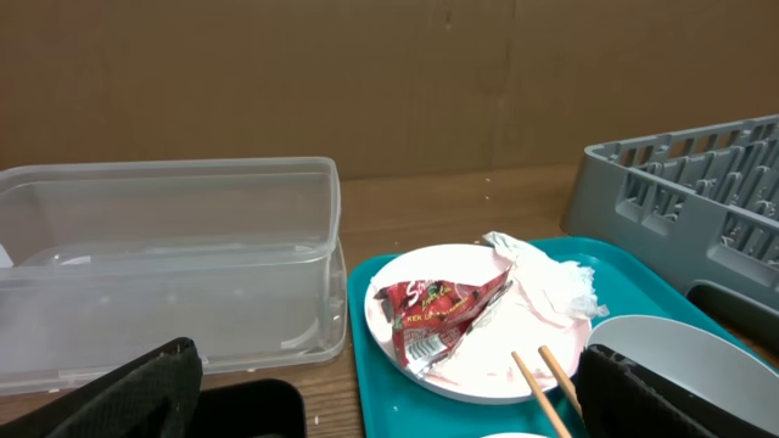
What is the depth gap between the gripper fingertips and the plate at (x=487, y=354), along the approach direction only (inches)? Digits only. 6
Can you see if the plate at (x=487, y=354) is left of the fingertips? No
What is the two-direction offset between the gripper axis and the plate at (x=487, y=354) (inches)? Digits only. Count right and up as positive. 3, -6
